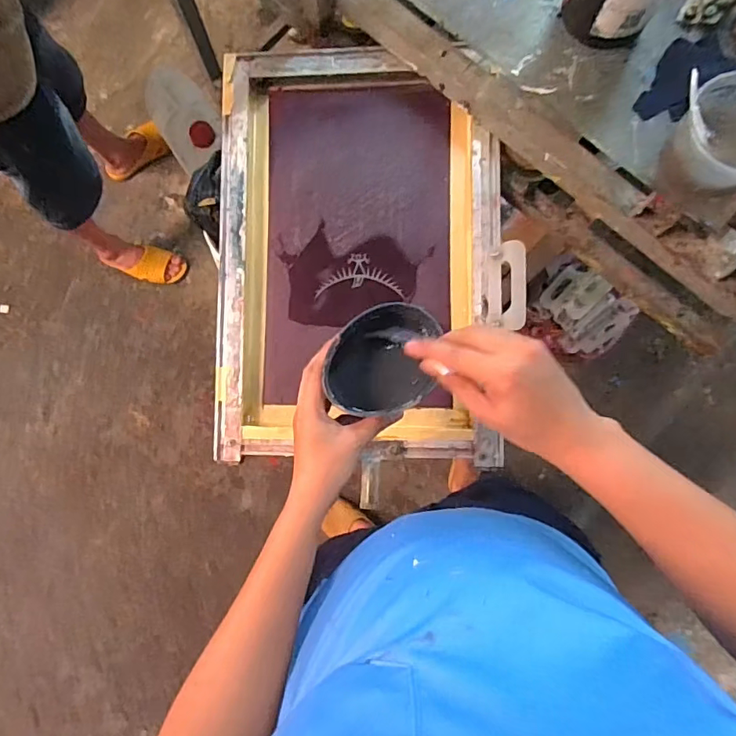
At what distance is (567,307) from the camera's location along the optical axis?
1103 mm

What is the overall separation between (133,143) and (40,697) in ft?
4.720

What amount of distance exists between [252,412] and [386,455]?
20.0 centimetres

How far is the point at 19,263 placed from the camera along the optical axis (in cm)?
137.1

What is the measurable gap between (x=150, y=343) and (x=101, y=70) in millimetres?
822

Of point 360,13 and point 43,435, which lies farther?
point 43,435

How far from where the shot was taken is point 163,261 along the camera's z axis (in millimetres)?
1355

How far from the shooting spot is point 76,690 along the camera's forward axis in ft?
4.085

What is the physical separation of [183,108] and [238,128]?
54.3cm

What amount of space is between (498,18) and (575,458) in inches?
21.41

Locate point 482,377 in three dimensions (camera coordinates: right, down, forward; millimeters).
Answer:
(87, 7, 389)

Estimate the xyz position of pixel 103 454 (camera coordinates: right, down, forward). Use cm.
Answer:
(-70.9, 23.1, 134.0)

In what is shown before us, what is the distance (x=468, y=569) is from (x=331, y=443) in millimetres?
183

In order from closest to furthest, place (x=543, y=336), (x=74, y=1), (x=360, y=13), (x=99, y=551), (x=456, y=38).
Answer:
(x=456, y=38) → (x=360, y=13) → (x=543, y=336) → (x=99, y=551) → (x=74, y=1)

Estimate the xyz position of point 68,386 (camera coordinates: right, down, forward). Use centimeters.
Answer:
(-81.4, 4.9, 135.5)

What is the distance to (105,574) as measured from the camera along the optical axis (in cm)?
129.7

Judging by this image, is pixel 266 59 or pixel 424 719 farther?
pixel 266 59

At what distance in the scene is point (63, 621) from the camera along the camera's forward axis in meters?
1.271

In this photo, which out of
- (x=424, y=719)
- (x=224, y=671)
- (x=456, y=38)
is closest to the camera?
(x=424, y=719)

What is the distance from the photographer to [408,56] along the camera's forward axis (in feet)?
2.262

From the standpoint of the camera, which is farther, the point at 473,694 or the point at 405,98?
the point at 405,98

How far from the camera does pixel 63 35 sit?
1.451 meters

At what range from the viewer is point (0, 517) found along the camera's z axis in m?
1.300
